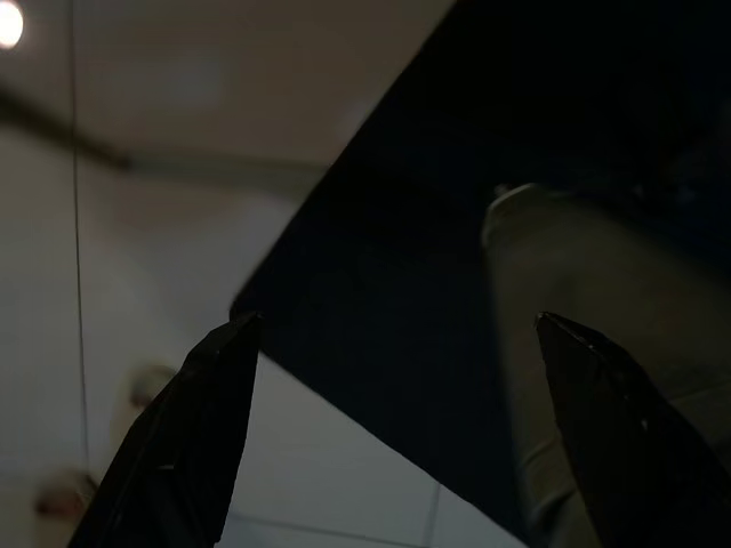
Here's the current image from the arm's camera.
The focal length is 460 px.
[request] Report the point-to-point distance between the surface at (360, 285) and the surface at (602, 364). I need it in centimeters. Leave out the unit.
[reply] 53
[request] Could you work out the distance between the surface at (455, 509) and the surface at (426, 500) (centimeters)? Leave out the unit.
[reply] 5
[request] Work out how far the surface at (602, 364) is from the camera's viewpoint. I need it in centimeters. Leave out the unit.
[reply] 8
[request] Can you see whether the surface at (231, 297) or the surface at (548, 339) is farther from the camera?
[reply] surface at (231, 297)
